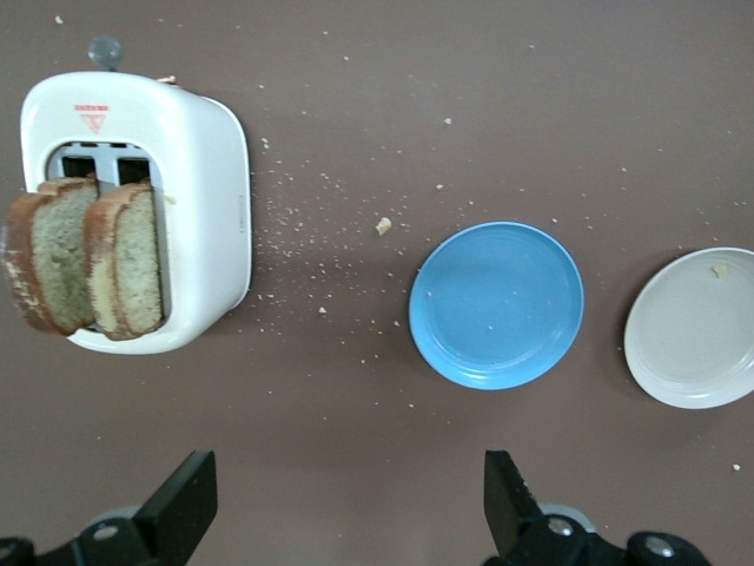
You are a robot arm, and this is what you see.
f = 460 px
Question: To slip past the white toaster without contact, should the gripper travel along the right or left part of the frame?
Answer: right

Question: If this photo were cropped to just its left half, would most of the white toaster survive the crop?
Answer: yes

